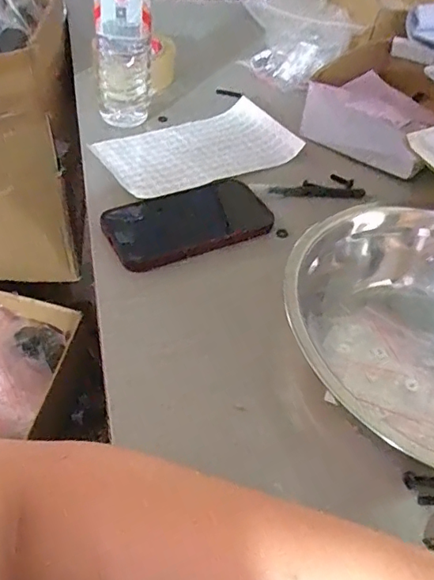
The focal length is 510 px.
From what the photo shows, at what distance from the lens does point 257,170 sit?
1.957 ft

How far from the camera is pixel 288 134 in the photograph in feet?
2.082

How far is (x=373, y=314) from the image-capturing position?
17.92 inches

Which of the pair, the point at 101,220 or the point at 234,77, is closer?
the point at 101,220

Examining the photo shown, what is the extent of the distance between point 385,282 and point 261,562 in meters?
0.276

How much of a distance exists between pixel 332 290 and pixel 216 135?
28.4cm

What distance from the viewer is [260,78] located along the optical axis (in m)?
0.735

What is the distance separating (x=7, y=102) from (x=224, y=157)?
0.932 feet

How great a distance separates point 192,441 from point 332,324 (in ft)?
0.512

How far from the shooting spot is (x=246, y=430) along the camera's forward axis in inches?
14.85

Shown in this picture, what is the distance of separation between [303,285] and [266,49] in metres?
0.470

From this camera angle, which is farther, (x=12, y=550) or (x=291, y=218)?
(x=291, y=218)

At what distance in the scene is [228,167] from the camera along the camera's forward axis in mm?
590

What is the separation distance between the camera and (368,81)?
0.727 metres

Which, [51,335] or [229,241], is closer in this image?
[229,241]

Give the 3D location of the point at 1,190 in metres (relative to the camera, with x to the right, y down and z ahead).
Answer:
(-0.306, -0.141, 0.710)

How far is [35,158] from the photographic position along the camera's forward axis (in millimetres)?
708

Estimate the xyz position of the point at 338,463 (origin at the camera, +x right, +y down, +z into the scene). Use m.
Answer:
(0.086, 0.123, 0.371)

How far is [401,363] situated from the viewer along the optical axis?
42.2 cm

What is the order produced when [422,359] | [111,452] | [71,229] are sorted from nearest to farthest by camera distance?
1. [111,452]
2. [422,359]
3. [71,229]

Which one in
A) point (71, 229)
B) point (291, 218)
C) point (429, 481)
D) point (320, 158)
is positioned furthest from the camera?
point (71, 229)

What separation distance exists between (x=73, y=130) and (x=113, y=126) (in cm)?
11.2

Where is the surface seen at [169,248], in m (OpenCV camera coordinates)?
(-0.045, -0.040, 0.484)
